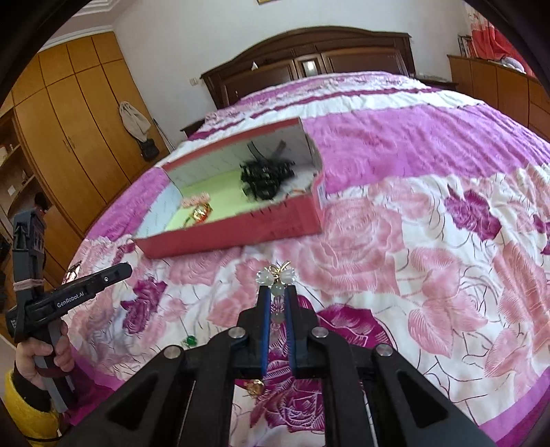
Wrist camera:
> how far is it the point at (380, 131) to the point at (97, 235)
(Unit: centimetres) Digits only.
75.4
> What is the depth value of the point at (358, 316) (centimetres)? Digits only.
13.7
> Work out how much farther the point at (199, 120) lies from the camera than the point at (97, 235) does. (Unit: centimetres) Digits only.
122.8
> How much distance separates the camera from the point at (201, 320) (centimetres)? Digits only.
18.4
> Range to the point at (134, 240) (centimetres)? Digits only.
26.8
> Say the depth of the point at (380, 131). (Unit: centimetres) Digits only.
33.5
